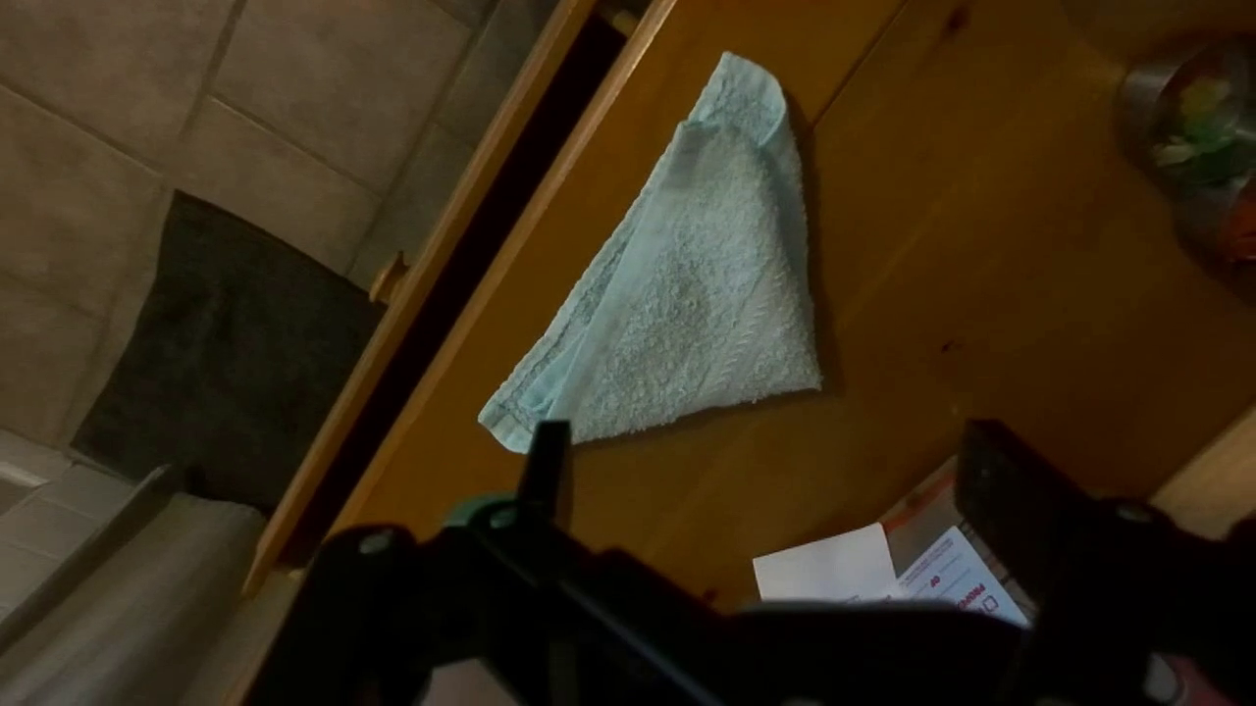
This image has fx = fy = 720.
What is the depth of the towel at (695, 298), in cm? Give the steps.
Real size: about 13.7 cm
Edge pixels: (608, 240), (820, 383)
Apparent size = sqrt((820 - 608)^2 + (383 - 240)^2) = 256 px
Depth = focal length * real size / apparent size = 720 * 13.7 / 256 = 38.5 cm
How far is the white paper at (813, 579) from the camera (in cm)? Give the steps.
Real size: about 8.1 cm
Edge pixels: (760, 595), (890, 557)
Apparent size = sqrt((890 - 760)^2 + (595 - 557)^2) = 135 px
Depth = focal length * real size / apparent size = 720 * 8.1 / 135 = 43.2 cm
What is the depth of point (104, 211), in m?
1.27
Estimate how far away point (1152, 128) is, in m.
0.33
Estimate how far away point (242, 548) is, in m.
1.36
